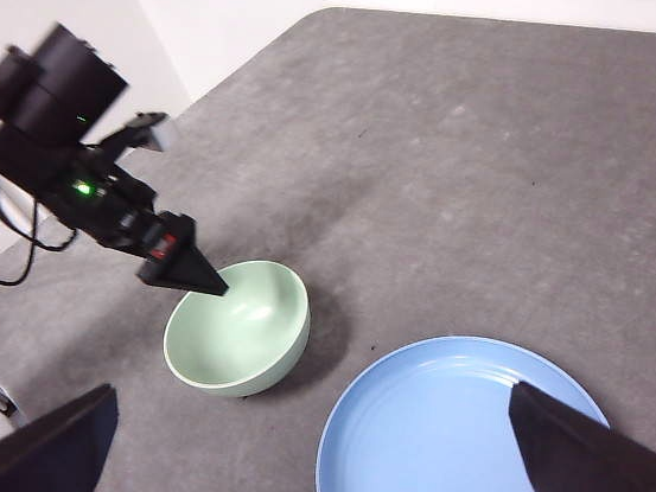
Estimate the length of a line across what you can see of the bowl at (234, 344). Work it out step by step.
Real size ≈ 13.6 cm
Edge pixels: (178, 376), (304, 286)
Size in pixels = √((304 − 178)² + (376 − 286)²) = 155 px
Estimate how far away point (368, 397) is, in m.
0.42
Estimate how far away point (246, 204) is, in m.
0.67
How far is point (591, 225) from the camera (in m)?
0.49
